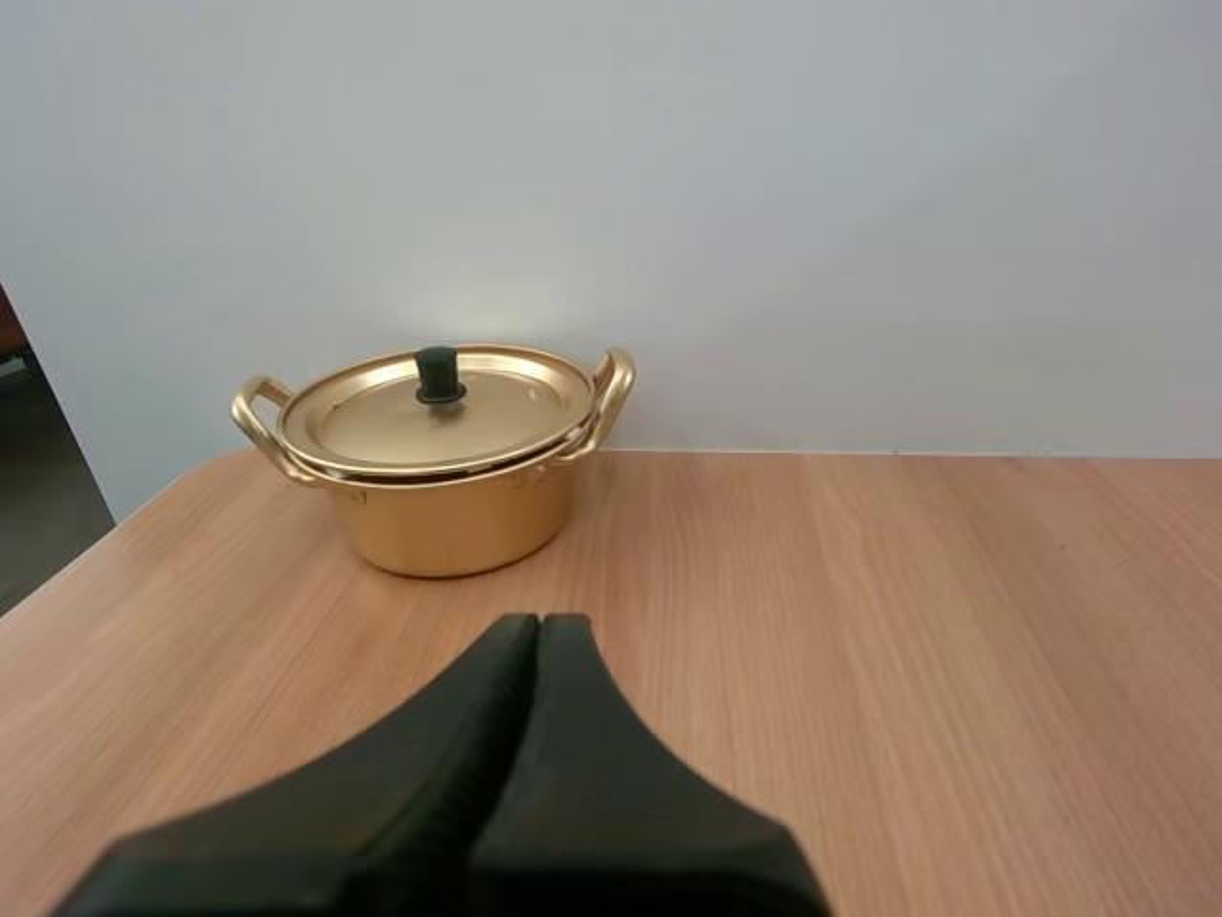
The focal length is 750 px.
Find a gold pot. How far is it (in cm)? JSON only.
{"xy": [449, 480], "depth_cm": 33.8}
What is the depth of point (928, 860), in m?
0.238
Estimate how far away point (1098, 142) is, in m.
0.393
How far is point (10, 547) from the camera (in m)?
1.508
